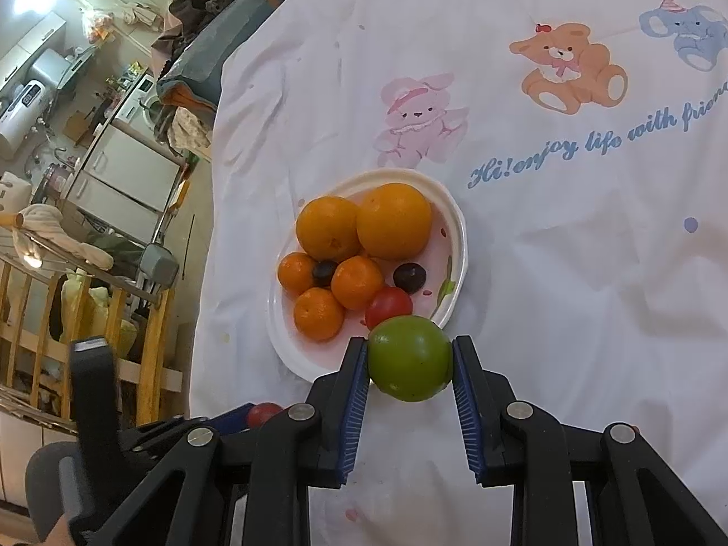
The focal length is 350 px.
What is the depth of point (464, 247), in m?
0.240
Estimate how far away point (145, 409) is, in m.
1.041
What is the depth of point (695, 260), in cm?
16.2
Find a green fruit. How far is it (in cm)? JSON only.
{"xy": [409, 358], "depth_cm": 11.0}
